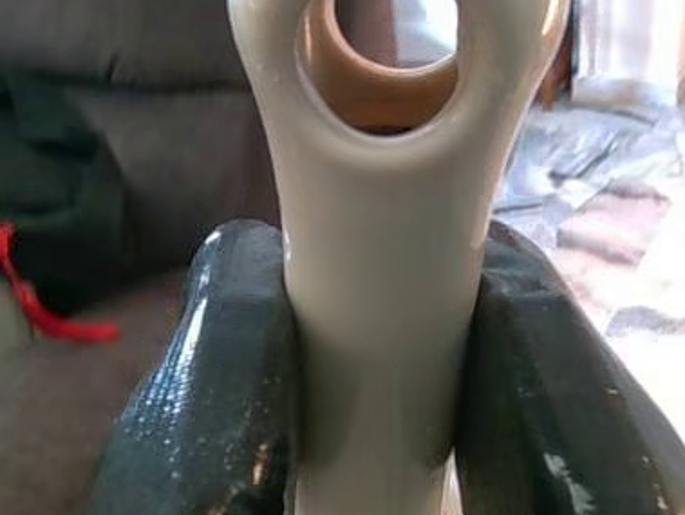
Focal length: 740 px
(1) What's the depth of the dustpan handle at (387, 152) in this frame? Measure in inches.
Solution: 2.4 inches
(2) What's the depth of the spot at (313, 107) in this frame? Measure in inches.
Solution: 2.5 inches
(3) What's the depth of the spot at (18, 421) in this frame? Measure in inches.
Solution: 23.0 inches
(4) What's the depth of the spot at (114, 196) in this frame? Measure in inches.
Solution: 28.0 inches
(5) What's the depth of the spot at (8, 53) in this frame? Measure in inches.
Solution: 34.1 inches
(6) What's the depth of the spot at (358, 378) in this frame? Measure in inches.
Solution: 3.0 inches
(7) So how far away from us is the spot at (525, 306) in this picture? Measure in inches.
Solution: 3.0 inches
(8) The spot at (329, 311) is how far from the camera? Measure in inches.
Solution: 2.9 inches
